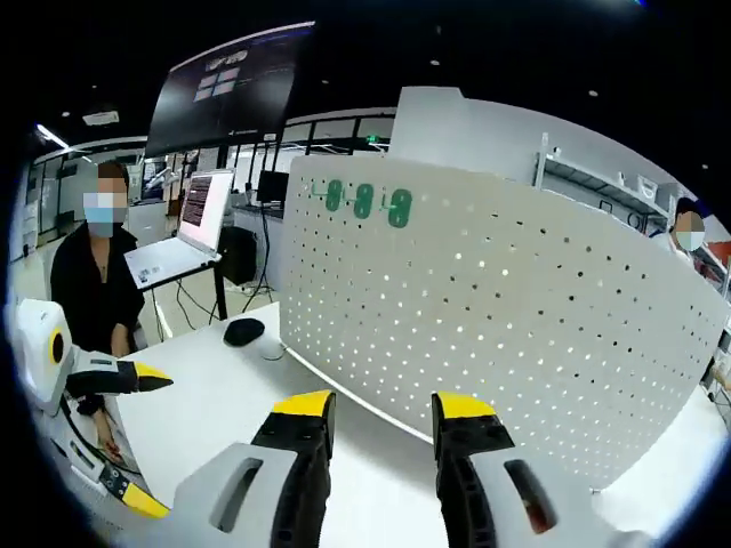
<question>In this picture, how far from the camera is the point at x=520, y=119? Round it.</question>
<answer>About 192 cm from the camera.</answer>
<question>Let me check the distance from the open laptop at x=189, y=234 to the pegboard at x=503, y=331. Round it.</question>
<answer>approx 87 cm</answer>
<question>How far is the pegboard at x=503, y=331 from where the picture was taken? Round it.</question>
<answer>Depth: 23 cm.</answer>
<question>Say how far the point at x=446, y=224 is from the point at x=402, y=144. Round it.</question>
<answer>That's roughly 287 cm.</answer>
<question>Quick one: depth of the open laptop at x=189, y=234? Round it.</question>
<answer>Estimated at 60 cm.</answer>
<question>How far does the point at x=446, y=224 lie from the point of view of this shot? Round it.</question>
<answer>About 24 cm from the camera.</answer>
